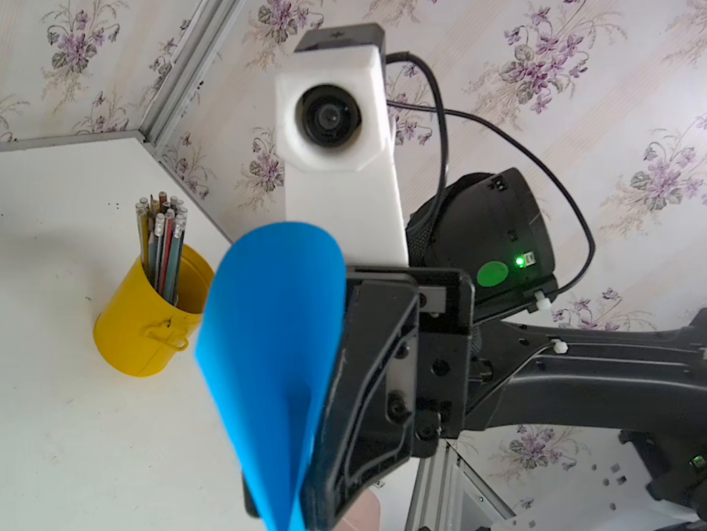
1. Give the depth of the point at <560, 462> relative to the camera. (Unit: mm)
About 855 millimeters from the camera.
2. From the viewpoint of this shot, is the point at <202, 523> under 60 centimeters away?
Yep
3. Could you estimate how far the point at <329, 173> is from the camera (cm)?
Close to 17.6 centimeters.
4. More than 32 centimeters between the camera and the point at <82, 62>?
Yep
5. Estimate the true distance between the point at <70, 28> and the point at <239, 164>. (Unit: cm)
About 33.4 centimeters.
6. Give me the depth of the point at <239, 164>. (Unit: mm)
Roughly 833 millimeters.
